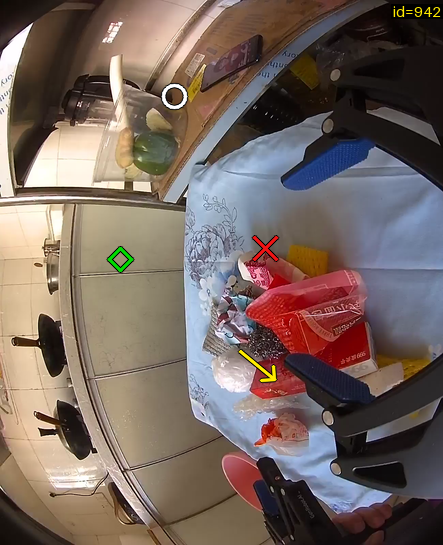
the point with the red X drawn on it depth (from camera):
10.3 inches
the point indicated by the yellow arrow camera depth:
7.6 inches
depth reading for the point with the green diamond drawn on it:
32.1 inches
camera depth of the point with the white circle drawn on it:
15.7 inches
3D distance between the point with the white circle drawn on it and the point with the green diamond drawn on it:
26.2 inches
